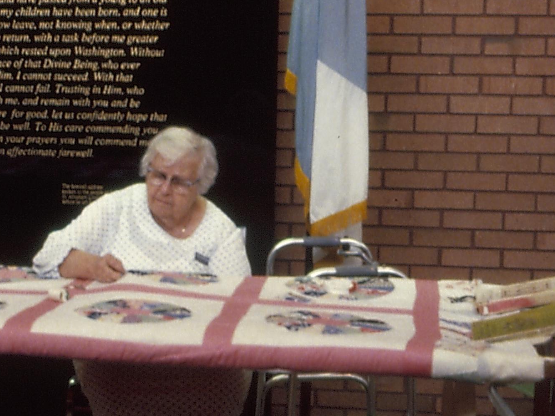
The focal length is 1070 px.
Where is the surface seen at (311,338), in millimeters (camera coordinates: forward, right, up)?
(2535, 78, -305)

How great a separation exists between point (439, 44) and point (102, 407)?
6.80 feet

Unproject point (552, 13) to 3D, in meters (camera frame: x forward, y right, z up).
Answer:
(4.34, 1.05, 0.75)

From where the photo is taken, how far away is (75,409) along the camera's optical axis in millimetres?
3350

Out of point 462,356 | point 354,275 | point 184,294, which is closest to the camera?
point 462,356

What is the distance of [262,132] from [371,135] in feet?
1.50

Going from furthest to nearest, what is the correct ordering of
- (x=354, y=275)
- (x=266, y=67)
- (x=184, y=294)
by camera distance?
(x=266, y=67)
(x=354, y=275)
(x=184, y=294)

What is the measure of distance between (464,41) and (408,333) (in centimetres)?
200

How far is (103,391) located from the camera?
3.14 meters

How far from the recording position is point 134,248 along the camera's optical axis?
3.47m

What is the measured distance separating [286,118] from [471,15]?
0.81 m

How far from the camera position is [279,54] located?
4322 millimetres

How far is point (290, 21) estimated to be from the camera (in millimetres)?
4275

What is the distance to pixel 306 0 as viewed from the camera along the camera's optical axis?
3975 millimetres

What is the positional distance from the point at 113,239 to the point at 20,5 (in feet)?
4.16

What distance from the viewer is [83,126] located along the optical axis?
4.27 metres

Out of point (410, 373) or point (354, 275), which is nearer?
point (410, 373)

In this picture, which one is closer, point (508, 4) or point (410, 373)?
point (410, 373)

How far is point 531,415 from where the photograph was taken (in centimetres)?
459

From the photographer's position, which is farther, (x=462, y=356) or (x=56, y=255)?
(x=56, y=255)

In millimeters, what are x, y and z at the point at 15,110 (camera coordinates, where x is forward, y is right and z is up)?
(4271, -1061, 399)

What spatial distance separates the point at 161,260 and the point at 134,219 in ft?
0.54

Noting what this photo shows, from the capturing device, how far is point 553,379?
252cm
